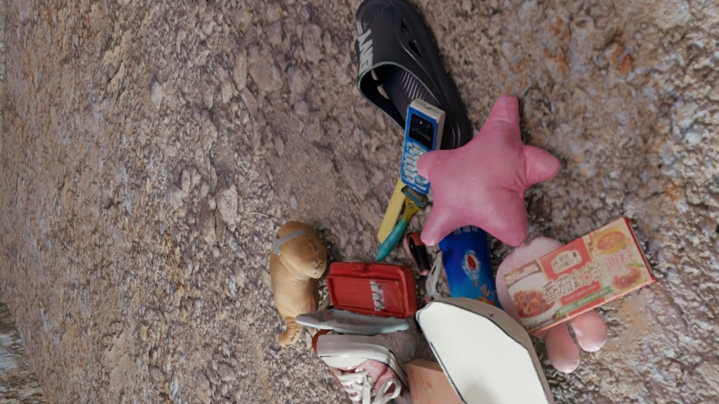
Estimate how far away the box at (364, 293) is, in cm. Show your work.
Endpoints: (295, 318), (410, 321)
True span ~ 16.6 cm
Span in the image = sqrt((410 - 295)**2 + (321 - 318)**2) = 115 px
Focal length ~ 820 px
Depth = focal length * true span / span in the image = 820 * 16.6 / 115 = 118.4 cm
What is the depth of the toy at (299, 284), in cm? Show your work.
Endpoints: (305, 223), (283, 347)
True span ~ 21.4 cm
Span in the image = sqrt((305 - 283)**2 + (347 - 223)**2) = 126 px
Depth = focal length * true span / span in the image = 820 * 21.4 / 126 = 139.3 cm
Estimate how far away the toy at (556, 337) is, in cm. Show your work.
Endpoints: (513, 249), (577, 368)
True span ~ 15.7 cm
Span in the image = sqrt((577 - 513)**2 + (368 - 249)**2) = 135 px
Depth = focal length * true span / span in the image = 820 * 15.7 / 135 = 95.4 cm
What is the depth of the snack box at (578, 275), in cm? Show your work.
Endpoints: (513, 306), (641, 248)
True span ~ 15.3 cm
Span in the image = sqrt((641 - 513)**2 + (306 - 248)**2) = 141 px
Depth = focal length * true span / span in the image = 820 * 15.3 / 141 = 89.0 cm
